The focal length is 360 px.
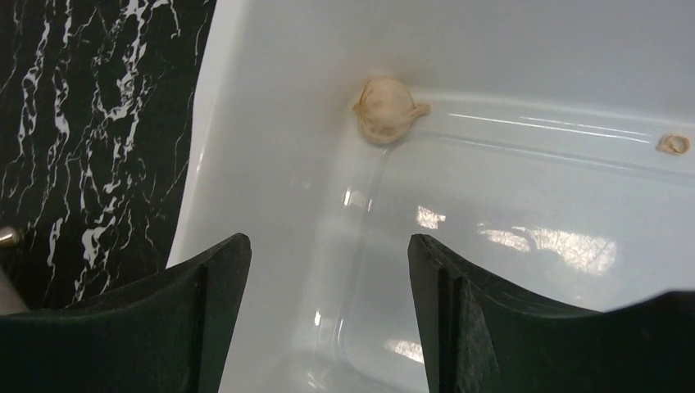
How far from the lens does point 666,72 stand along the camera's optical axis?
212 millimetres

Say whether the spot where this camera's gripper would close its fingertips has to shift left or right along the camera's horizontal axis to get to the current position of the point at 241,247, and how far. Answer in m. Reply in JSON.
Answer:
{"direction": "left", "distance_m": 0.033}

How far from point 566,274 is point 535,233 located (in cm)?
3.3

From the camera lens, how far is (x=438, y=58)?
0.800 ft

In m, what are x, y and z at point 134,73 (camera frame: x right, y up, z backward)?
(-0.219, 0.131, -0.361)

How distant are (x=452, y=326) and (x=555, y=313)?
0.118ft

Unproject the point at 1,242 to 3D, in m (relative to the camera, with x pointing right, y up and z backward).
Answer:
(-0.363, -0.045, -0.369)

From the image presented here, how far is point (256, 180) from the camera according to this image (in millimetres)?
187

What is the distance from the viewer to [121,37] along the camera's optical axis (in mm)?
370

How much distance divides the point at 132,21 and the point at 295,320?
0.347 m

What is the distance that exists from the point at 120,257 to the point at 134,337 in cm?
34.0

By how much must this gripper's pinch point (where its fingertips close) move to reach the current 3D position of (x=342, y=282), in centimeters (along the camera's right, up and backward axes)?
(0.4, -4.8, -13.1)

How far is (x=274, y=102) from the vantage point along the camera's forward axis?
18.5 cm

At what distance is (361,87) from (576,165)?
160mm

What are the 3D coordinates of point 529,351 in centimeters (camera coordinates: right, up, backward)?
(2.9, -2.4, -5.6)

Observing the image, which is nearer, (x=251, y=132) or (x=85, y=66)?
(x=251, y=132)

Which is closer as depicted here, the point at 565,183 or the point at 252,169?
the point at 252,169

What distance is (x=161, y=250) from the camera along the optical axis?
337mm

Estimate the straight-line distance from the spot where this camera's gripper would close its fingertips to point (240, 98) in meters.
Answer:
0.079

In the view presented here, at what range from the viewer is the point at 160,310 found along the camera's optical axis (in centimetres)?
7.8

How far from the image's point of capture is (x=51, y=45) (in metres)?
0.399

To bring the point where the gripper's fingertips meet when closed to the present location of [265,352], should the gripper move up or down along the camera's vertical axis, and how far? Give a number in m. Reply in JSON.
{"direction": "down", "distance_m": 0.089}

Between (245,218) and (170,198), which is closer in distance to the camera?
(245,218)

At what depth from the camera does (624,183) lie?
9.09 inches

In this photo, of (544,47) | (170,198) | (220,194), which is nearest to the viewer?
(220,194)

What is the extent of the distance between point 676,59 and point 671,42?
0.051 ft

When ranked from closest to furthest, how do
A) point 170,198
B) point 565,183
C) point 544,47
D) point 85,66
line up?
point 544,47
point 565,183
point 170,198
point 85,66
